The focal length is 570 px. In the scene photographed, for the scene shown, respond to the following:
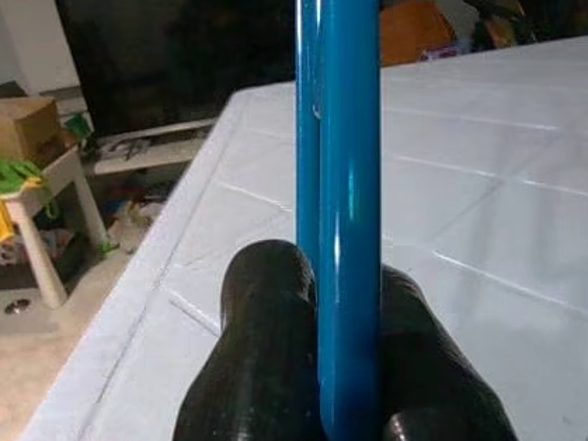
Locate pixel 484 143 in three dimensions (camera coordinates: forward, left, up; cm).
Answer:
(44.3, -14.6, 5.9)

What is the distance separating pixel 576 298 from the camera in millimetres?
246

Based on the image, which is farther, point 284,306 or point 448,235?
point 448,235

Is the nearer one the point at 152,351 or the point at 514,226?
the point at 152,351

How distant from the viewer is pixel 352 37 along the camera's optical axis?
0.067 m

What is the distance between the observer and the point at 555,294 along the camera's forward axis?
25.0cm

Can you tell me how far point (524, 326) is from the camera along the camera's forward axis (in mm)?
233

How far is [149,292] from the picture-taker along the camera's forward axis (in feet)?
0.997

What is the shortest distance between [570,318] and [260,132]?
397 millimetres

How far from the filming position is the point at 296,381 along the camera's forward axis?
0.205 ft

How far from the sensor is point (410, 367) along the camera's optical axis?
66 mm

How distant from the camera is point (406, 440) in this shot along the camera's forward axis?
59 mm

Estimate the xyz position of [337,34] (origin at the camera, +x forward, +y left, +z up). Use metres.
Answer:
(0.067, -0.005, 0.021)

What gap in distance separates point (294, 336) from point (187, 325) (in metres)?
0.210

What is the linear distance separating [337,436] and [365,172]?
0.095 feet

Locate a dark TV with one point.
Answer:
[169,35]

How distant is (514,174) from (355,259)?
34.9cm

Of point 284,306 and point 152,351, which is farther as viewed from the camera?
point 152,351
